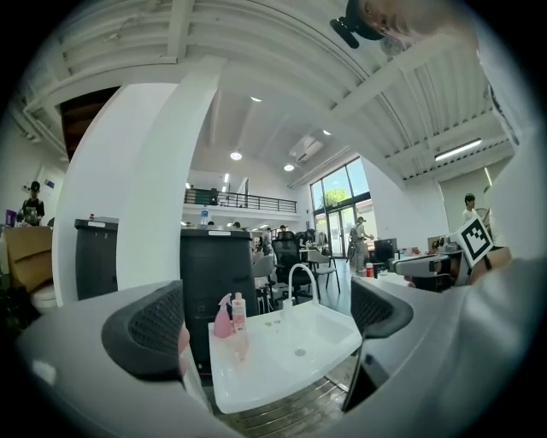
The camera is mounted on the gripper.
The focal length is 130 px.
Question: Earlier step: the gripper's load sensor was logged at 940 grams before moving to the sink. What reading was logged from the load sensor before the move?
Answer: 940 grams

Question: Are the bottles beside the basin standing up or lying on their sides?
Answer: Standing upright

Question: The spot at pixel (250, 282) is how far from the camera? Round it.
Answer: about 0.8 meters

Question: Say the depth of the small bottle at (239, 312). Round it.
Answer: about 0.5 meters

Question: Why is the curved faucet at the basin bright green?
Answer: The curved faucet isn't green; it is white.

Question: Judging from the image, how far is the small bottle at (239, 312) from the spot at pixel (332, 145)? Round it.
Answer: about 6.5 meters

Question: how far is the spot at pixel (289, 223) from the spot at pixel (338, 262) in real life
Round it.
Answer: about 3.5 meters

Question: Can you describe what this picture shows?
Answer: A fisheye view from between two dark gripper jaws shows a white sink with a faucet and pink bottles, in a bright, high-ceilinged workspace with chairs, desks and people in the background.

